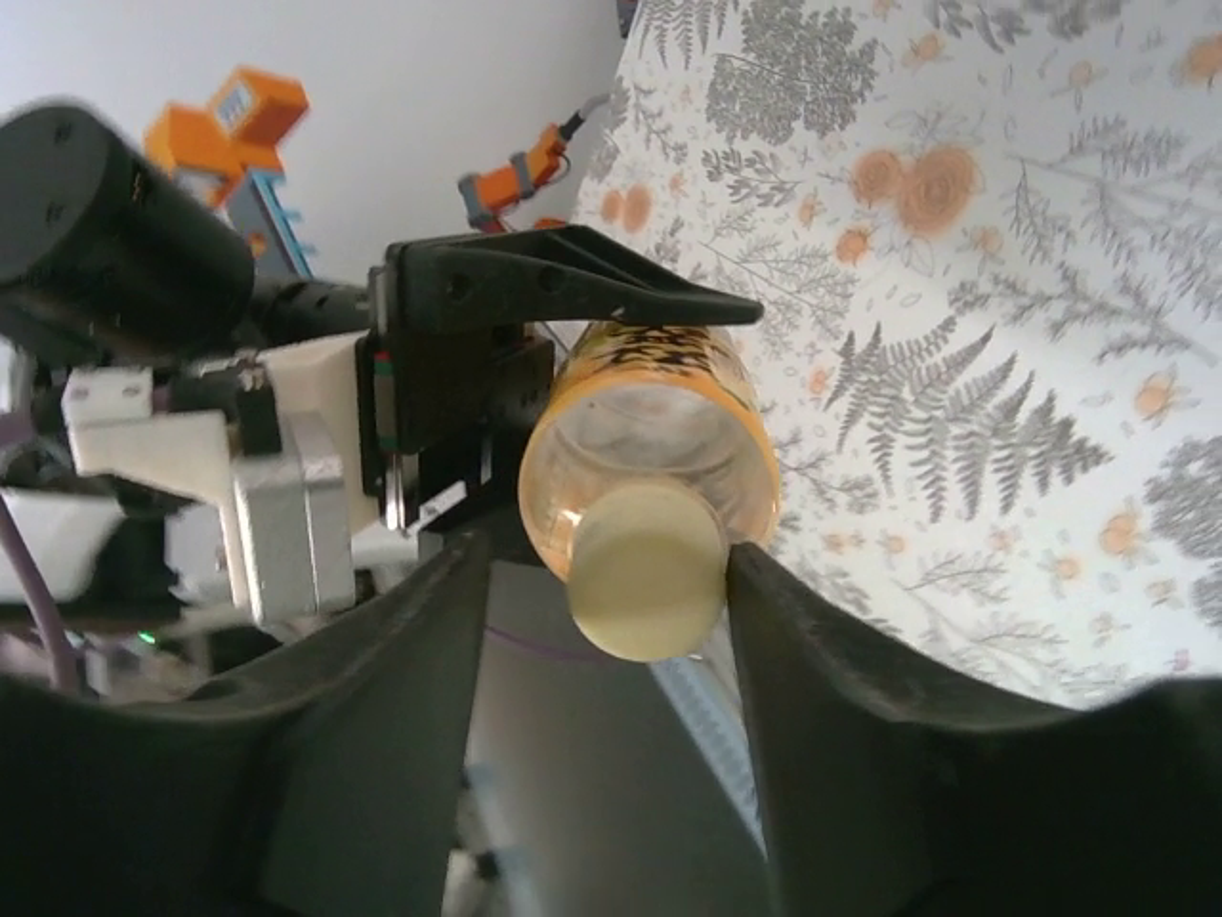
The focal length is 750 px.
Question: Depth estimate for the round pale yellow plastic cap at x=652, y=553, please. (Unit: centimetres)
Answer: 13.7 centimetres

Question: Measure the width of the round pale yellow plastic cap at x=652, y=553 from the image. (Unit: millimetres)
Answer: 29 millimetres

